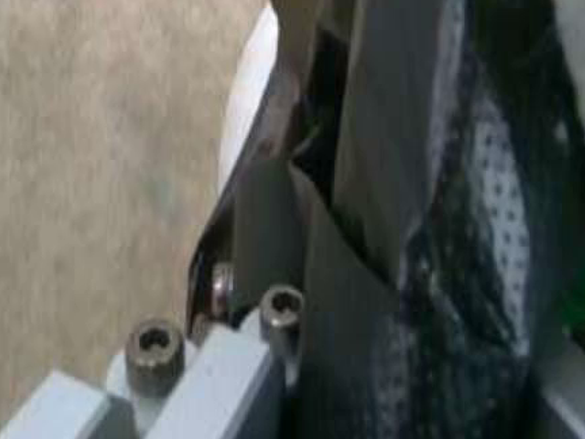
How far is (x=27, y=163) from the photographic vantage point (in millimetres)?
393

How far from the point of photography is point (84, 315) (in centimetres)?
38.6

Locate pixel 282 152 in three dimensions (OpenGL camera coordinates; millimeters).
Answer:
(-2, 9, -114)

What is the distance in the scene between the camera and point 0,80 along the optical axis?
398 mm

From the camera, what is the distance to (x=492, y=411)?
0.076 meters

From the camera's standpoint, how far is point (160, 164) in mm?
429

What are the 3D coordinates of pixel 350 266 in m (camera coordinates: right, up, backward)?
(0.007, -0.004, -0.081)

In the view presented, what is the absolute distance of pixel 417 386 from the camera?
75 millimetres

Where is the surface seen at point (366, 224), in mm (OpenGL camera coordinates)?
(9, 0, -81)

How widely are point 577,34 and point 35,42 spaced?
0.399m

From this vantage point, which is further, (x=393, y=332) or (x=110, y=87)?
(x=110, y=87)

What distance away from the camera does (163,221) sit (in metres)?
0.420

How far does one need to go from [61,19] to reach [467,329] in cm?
40.4

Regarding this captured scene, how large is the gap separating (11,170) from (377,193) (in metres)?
0.357

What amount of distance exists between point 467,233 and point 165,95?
38.9 centimetres

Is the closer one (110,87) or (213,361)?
(213,361)

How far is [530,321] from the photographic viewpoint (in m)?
0.076

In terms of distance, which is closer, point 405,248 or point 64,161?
point 405,248

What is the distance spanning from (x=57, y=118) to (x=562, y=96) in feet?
1.245

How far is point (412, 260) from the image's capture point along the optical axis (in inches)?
2.88
